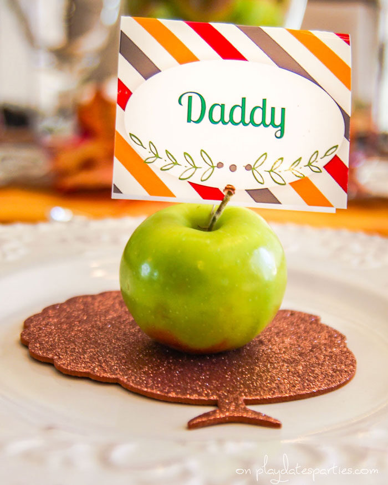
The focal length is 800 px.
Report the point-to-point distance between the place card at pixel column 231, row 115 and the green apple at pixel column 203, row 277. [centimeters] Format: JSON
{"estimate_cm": 7.0}

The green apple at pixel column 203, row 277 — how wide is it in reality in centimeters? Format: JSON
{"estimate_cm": 6.6}

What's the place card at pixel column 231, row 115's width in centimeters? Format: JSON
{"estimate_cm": 9.6}

